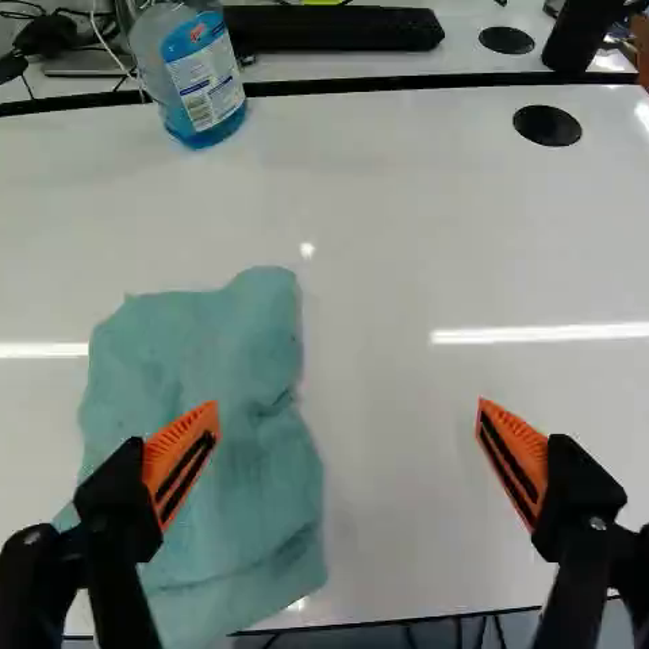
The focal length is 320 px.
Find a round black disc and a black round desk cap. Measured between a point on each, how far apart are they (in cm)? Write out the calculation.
Round black disc: at (500, 39), depth: about 51.7 cm
Black round desk cap: at (545, 125), depth: about 42.8 cm
Gap in the image plane: about 20.4 cm
Depth gap = 51.7 - 42.8 = 8.9 cm
Distance = sqrt(gap in the image plane^2 + depth gap^2) = sqrt(20.4^2 + 8.9^2) = 22.3 cm
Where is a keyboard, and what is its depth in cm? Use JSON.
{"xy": [260, 27], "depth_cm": 48.3}
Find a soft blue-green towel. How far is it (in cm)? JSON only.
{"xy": [239, 555], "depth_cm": 20.4}
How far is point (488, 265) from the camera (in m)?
0.331
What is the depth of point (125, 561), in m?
0.094
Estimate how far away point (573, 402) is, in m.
0.269
